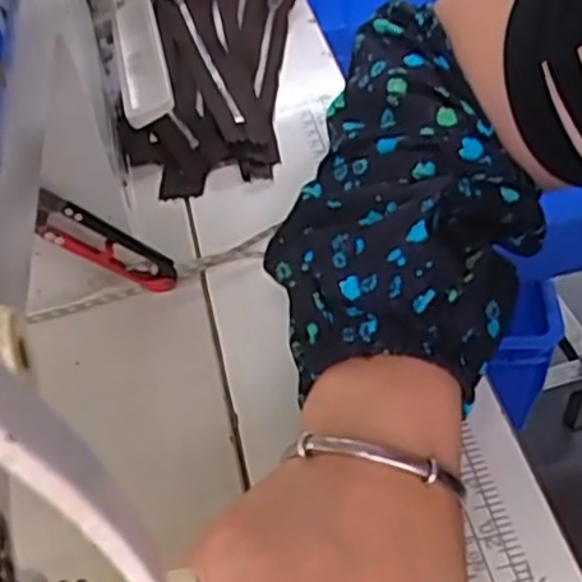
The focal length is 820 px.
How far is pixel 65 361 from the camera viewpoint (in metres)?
0.38

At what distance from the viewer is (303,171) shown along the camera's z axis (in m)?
0.47

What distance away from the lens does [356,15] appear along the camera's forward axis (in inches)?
39.85

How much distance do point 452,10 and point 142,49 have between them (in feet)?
0.52

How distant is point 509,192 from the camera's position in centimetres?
35.4

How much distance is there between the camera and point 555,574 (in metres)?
0.29

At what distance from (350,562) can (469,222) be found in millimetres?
163

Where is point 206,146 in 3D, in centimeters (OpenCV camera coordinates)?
(-4.8, -8.2, 47.1)

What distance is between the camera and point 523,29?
1.147ft

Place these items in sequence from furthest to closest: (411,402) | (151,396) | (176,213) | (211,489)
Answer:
(176,213) → (151,396) → (211,489) → (411,402)

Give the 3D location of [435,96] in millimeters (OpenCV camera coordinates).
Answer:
(62, -83, 358)

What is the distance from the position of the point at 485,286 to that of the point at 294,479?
0.343 feet

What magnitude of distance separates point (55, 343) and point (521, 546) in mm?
225

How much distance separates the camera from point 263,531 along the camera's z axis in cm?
25.3

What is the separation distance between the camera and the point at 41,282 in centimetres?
39.2

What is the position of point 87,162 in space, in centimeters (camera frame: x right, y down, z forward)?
(-9.5, -6.0, 38.7)

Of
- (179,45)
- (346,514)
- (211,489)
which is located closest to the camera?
(346,514)

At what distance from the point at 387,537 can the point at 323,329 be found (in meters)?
0.09

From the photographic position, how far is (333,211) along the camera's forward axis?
0.34 m

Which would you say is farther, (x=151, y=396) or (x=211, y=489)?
(x=151, y=396)

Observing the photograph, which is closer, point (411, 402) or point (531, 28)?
point (411, 402)

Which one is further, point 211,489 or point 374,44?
point 374,44

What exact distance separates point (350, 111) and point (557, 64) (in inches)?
3.62
